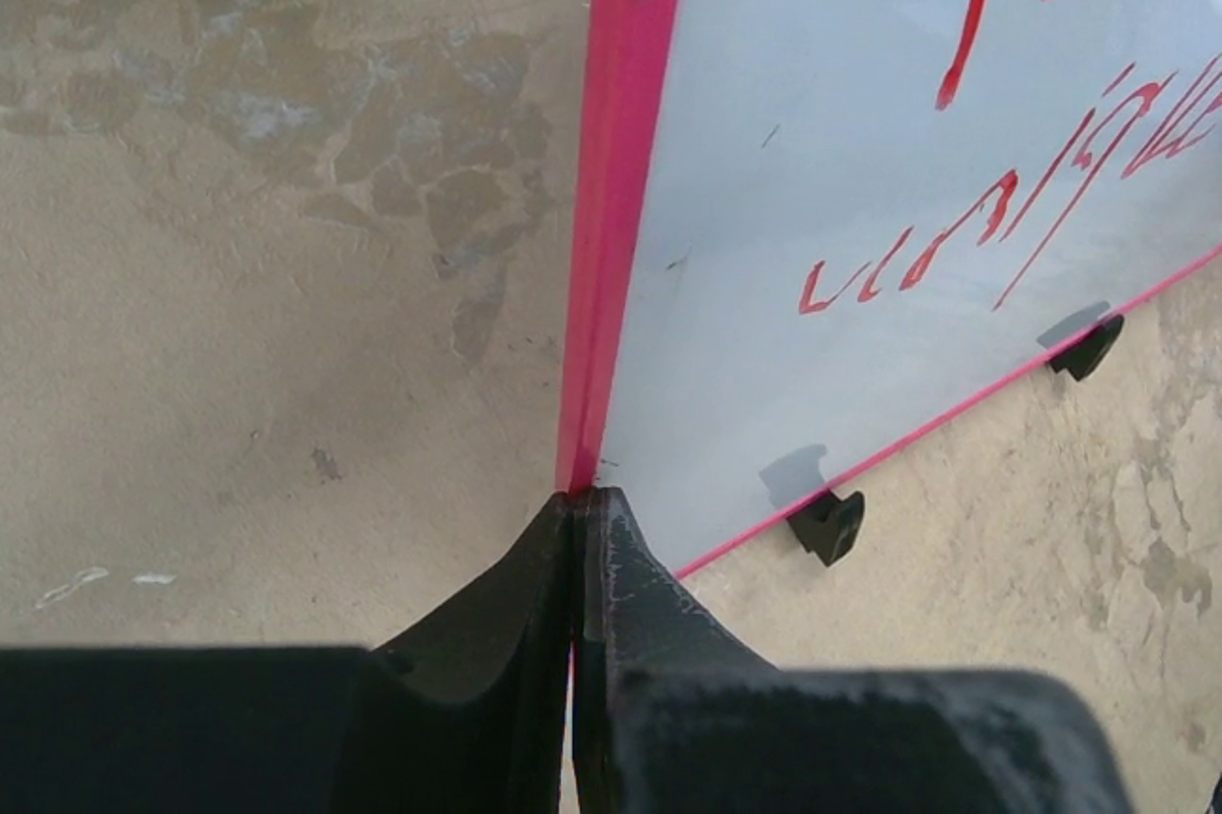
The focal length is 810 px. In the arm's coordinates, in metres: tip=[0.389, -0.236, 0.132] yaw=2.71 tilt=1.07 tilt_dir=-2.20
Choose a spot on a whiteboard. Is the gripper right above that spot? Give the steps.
Whiteboard: at (950, 116)
Going straight down, the gripper lands at: (478, 512)
Gap right in the image ~ 0.032 m
Gap up in the image ~ 0.051 m
Image right, in the arm's axes = (cos(yaw), sin(yaw)) = (cos(2.71), sin(2.71)) = (-0.908, 0.418)
Image up, in the arm's axes = (-sin(yaw), cos(yaw)) = (-0.418, -0.908)
Move = gap right * image right + gap up * image up = 0.032 * (-0.908, 0.418) + 0.051 * (-0.418, -0.908) = (-0.050, -0.033) m
New position = tip + move = (0.389, -0.236) + (-0.050, -0.033) = (0.339, -0.269) m
Length of the move = sqrt((-0.050)**2 + (-0.033)**2) = 0.060 m
Lined up (within 0.02 m)? 0.060 >= 0.02, so no
